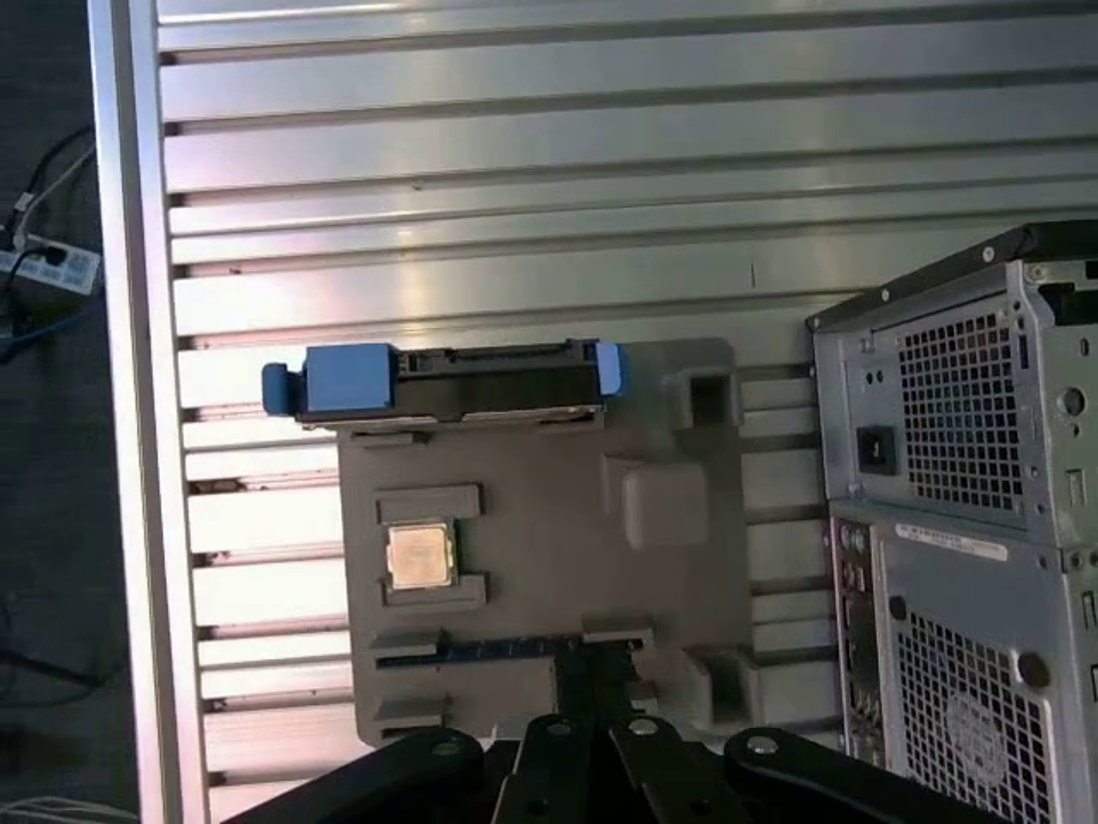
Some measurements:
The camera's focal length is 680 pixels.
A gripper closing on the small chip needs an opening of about 3.4 cm.
